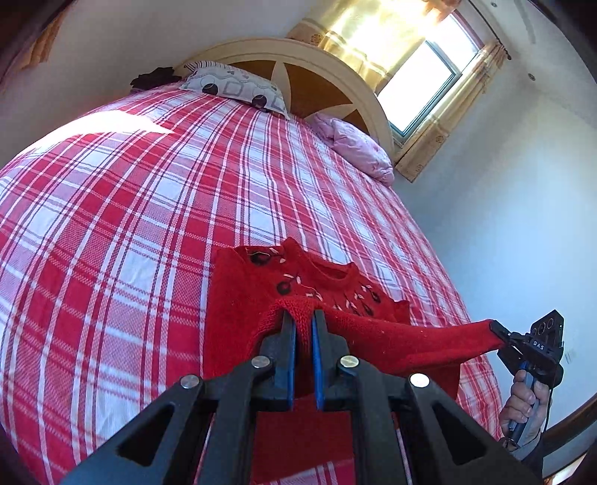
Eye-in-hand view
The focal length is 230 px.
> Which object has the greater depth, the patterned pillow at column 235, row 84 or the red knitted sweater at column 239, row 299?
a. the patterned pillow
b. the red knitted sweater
a.
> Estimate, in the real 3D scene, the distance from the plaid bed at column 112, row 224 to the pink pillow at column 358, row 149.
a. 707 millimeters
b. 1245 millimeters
b.
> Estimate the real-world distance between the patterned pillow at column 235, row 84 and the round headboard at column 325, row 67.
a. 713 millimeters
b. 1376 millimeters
a.
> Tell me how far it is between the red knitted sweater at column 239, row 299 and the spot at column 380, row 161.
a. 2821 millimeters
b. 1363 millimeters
b.
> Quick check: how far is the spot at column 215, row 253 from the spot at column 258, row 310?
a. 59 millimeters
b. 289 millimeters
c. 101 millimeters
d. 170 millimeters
c.
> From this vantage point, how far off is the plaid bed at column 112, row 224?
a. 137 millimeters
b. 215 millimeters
b.
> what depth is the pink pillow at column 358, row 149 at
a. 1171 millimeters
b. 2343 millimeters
a.
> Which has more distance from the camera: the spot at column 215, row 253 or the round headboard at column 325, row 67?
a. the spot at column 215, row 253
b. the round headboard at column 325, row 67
b.
